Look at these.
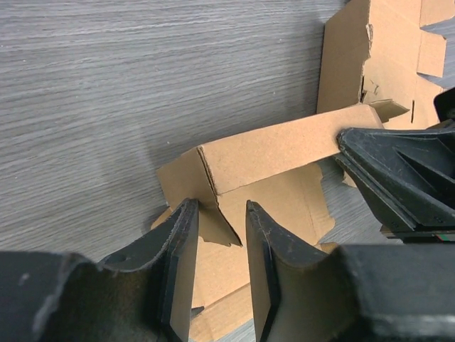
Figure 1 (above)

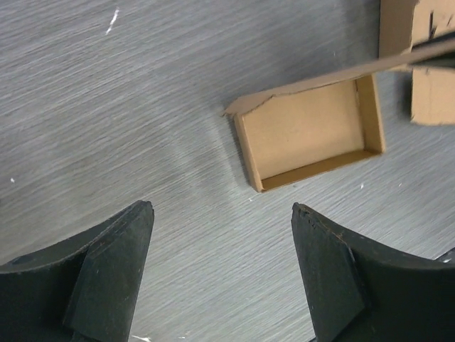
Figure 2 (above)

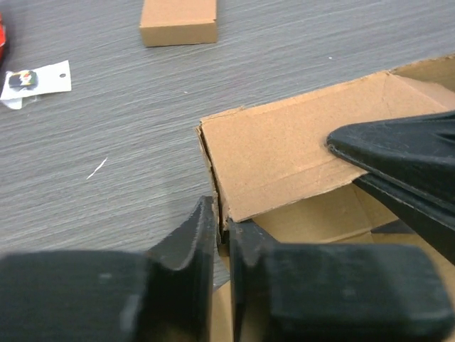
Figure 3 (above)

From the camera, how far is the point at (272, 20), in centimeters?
32.1 centimeters or so.
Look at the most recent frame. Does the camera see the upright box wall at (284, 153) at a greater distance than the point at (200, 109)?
No.
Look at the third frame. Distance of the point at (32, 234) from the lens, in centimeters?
Looks like 22.7 centimeters.
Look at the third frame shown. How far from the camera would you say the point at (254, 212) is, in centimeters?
About 10.4 centimeters from the camera.
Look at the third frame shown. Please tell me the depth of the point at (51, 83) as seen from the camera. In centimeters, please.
It's roughly 30.0 centimeters from the lens.
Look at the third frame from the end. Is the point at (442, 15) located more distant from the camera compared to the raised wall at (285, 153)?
Yes.
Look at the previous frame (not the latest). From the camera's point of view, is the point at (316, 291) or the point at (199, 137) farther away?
It would be the point at (199, 137).
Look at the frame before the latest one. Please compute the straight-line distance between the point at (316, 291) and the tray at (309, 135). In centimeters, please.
Around 19.4 centimeters, point to point.
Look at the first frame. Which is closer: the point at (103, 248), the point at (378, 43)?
The closer one is the point at (103, 248).
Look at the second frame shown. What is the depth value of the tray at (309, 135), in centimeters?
Estimated at 27.8 centimeters.
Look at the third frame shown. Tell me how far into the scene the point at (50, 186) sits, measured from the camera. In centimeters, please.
Close to 24.6 centimeters.
